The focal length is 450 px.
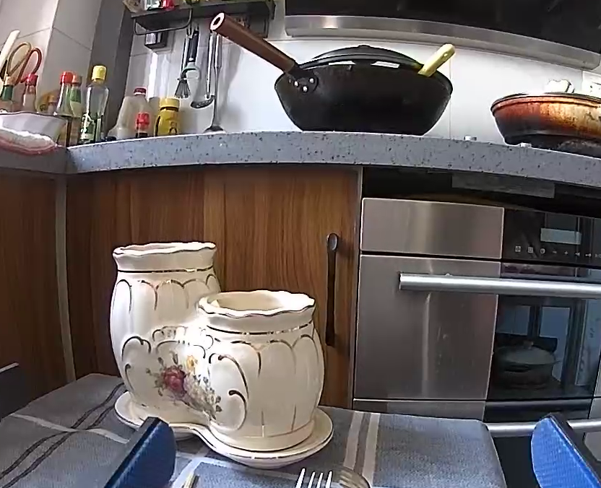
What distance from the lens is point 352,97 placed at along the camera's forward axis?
76.1 centimetres

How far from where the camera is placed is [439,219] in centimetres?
58.5

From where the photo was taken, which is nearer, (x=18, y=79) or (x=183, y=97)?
(x=18, y=79)

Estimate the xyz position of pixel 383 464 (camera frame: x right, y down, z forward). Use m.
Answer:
(0.058, 0.158, 0.289)

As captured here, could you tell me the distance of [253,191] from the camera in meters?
0.614

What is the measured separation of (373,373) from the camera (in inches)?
23.81

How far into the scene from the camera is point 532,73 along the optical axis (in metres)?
1.083

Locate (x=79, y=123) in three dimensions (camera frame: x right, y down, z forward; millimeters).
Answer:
(-513, -289, 914)

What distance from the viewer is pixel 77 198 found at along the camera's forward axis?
2.138 ft

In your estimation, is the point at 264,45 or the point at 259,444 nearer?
the point at 259,444

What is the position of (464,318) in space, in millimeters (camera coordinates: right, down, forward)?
(227, 102, 585)

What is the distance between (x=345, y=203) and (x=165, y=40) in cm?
93.9

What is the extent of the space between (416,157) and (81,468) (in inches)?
19.95

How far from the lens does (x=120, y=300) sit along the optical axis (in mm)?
308

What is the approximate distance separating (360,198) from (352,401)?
0.288 metres

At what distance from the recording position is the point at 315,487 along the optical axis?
0.860 ft

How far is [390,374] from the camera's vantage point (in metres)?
0.602

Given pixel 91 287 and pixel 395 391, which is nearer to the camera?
pixel 395 391

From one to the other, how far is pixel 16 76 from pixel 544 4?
1351mm

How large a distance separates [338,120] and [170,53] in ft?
2.254

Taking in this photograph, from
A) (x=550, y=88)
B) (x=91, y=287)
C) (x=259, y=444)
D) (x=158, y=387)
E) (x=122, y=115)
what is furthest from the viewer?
(x=122, y=115)

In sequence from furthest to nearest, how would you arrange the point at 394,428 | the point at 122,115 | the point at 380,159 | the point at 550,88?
1. the point at 122,115
2. the point at 550,88
3. the point at 380,159
4. the point at 394,428

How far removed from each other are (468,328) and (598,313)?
0.705ft
